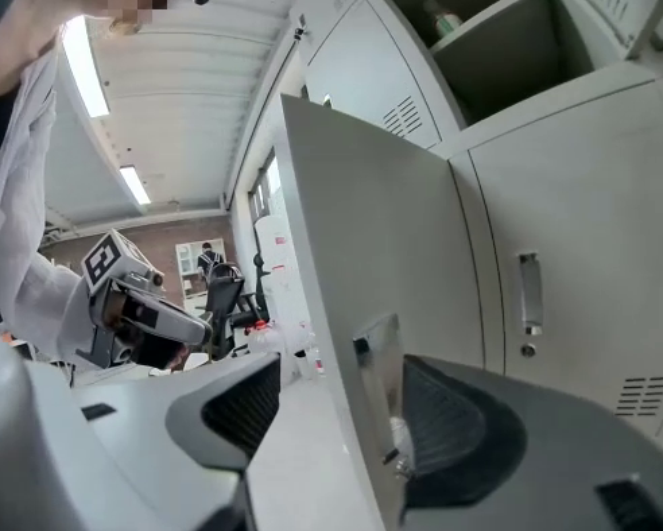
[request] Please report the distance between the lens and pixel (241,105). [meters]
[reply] 1.959 meters
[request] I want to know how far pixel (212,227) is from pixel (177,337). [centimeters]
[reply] 483.7 centimeters
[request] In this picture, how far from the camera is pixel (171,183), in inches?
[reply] 119.4 inches
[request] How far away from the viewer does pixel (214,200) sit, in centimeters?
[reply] 417.0 centimeters
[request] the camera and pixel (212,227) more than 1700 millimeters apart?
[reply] yep
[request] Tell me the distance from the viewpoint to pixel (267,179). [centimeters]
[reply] 303.5 centimeters
